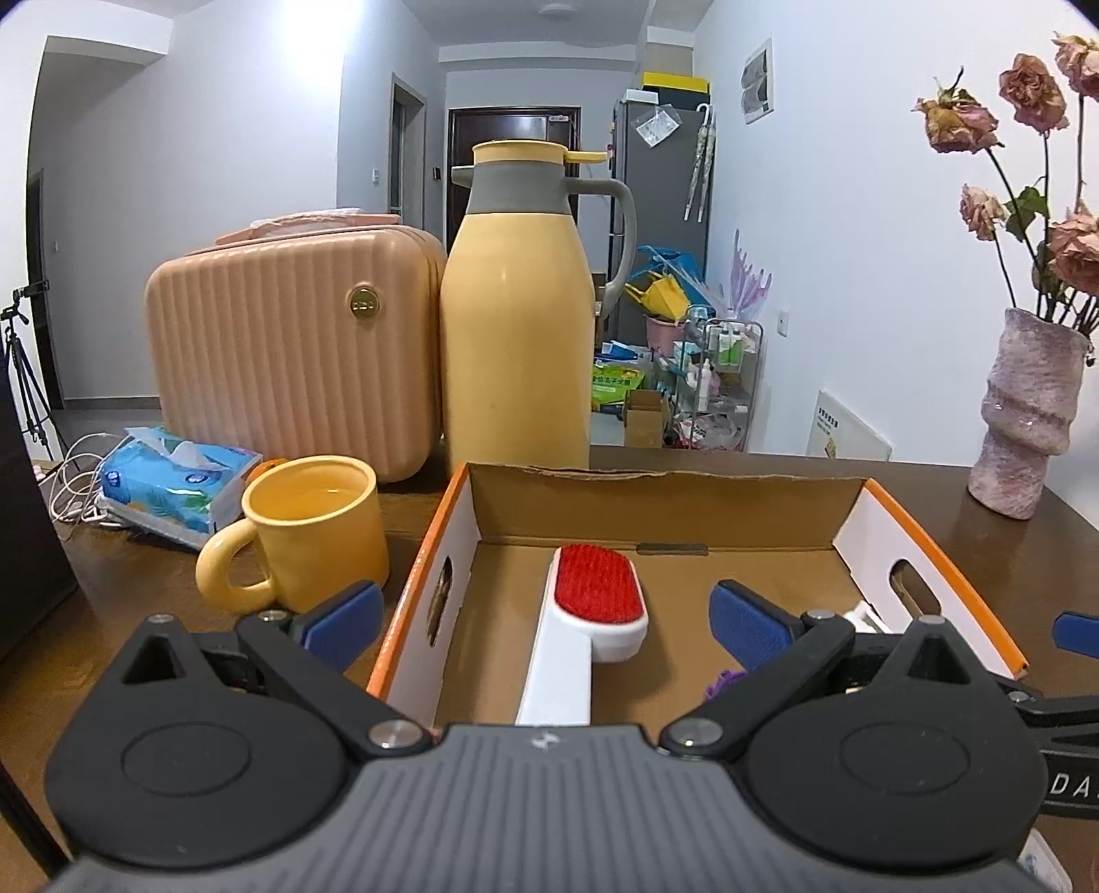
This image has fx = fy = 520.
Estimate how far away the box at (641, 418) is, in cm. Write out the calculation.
Real size ≈ 18.4 cm
Edges: (624, 417), (668, 420)
Apparent size = √((668 − 624)² + (420 − 417)²) = 44 px
Distance from the camera = focal length × real size ÷ apparent size = 520 × 18.4 ÷ 44 = 217.5 cm
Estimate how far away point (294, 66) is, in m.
1.874
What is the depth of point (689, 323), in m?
2.099
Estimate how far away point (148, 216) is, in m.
2.192
